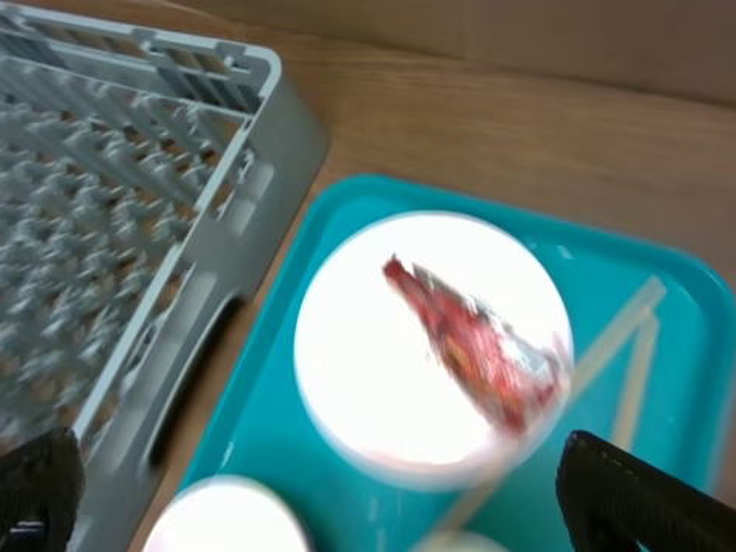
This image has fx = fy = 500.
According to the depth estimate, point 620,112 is 39.7 centimeters from the camera.
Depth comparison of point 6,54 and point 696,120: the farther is point 6,54.
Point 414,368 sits 35.7 centimeters from the camera.
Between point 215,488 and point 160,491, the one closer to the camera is point 215,488.
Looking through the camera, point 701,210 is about 36.1 centimeters away.
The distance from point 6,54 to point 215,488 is 59.0 centimeters.
